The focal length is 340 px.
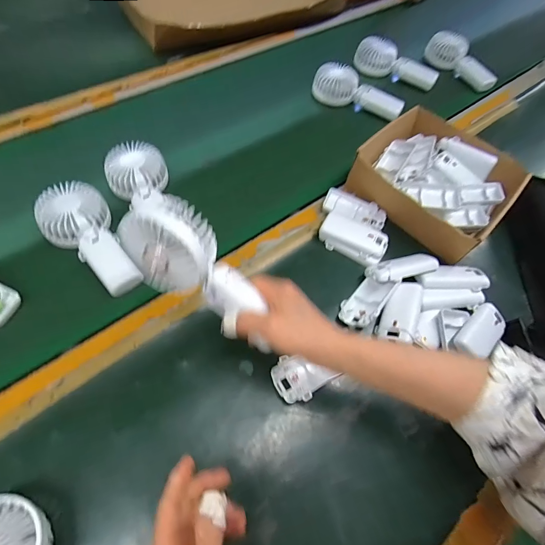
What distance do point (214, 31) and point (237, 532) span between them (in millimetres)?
898

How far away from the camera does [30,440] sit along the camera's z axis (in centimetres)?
33.9

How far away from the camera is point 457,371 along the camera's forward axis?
0.28 meters

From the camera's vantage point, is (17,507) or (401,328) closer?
(17,507)

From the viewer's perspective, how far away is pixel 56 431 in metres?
0.35

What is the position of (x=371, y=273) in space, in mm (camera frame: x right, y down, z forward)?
(132, 2, 457)

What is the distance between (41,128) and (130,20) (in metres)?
0.39

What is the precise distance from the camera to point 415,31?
39.91 inches

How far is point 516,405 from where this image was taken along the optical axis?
27.1 cm

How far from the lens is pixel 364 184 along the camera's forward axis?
0.52m

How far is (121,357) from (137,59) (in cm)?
68.6

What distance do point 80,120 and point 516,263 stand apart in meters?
0.77

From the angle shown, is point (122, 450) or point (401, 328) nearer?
point (122, 450)

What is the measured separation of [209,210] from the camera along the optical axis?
20.57 inches

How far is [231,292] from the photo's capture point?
0.32 m

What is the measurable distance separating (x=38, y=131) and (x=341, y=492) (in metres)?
0.71

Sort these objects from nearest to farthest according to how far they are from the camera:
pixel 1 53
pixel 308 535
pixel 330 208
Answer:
pixel 308 535 → pixel 330 208 → pixel 1 53

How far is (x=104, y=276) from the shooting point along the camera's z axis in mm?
425

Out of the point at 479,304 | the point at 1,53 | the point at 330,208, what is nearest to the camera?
the point at 479,304

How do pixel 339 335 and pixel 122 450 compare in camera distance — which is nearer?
pixel 339 335

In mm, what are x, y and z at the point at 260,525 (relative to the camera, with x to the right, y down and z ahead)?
(-11, 238, 322)

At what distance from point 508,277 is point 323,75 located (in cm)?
51.2

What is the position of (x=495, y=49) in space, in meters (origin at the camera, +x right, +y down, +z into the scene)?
(0.583, -0.582, 0.893)
